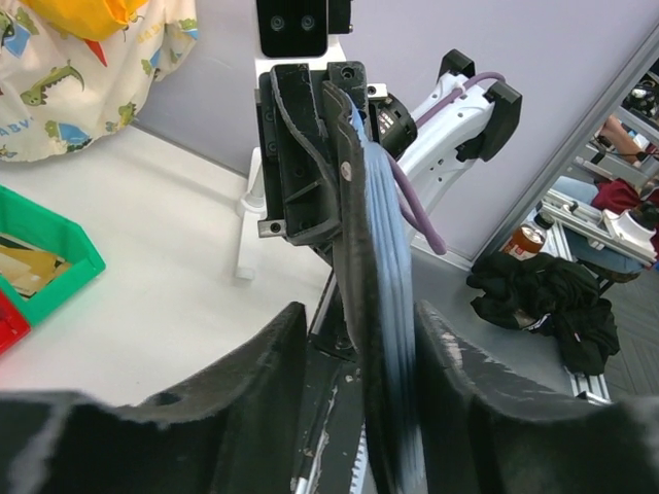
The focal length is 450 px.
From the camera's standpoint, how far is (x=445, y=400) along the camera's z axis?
79 millimetres

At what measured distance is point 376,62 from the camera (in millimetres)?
791

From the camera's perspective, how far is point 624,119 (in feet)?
2.813

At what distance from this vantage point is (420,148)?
0.428 meters

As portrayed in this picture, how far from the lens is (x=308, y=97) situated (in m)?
0.240

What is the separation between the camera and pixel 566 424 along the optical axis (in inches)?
1.52

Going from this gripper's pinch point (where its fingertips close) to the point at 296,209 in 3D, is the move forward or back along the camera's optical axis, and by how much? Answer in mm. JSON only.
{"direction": "forward", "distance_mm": 96}

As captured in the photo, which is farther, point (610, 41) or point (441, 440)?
point (610, 41)

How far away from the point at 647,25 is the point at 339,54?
2.128 feet

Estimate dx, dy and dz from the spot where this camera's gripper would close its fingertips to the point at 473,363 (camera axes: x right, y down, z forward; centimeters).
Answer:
(1.9, 0.4, -6.1)

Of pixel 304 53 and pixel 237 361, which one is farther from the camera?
pixel 304 53

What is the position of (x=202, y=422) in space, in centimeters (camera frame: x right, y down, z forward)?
(-1.4, 1.9, 5.0)

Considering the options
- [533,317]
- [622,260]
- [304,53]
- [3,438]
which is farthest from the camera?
[622,260]

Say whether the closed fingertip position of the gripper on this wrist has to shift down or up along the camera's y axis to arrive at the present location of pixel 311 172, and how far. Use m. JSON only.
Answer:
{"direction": "up", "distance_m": 0.060}

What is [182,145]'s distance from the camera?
0.995 metres

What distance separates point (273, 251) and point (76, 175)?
1.119 ft

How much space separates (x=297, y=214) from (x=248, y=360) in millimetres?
158

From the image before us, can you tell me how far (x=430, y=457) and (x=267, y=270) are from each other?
2.206 ft

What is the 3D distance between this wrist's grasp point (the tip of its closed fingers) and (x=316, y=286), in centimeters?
62.4

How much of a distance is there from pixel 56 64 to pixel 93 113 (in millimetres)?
98

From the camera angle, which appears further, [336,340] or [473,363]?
[336,340]

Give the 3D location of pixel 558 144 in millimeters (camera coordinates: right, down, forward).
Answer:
(425, -190, 792)

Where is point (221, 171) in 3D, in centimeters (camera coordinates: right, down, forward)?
(-21.2, -15.1, 90.5)

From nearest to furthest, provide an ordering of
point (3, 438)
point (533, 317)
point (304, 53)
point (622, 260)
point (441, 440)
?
1. point (3, 438)
2. point (441, 440)
3. point (304, 53)
4. point (533, 317)
5. point (622, 260)

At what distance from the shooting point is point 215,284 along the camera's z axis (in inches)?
27.45

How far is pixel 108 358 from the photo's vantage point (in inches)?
22.00

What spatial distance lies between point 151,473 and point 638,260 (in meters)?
1.633
